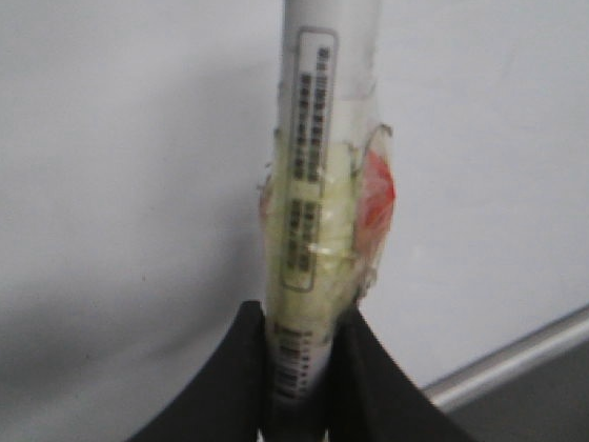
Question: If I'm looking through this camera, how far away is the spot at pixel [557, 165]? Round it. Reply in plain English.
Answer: Looks like 0.18 m.

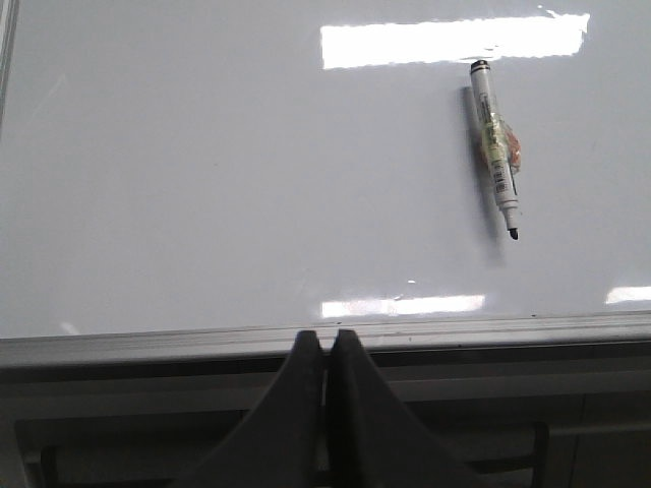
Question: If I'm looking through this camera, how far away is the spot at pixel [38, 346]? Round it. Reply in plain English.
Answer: Looks like 0.33 m.

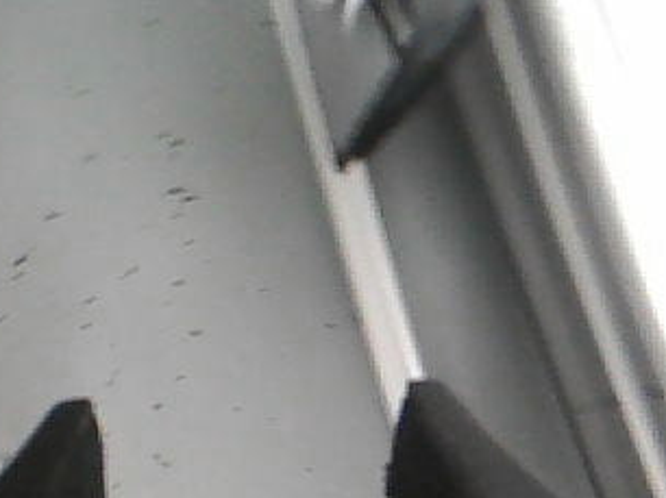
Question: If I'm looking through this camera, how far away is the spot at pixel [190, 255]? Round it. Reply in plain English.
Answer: Looks like 1.11 m.

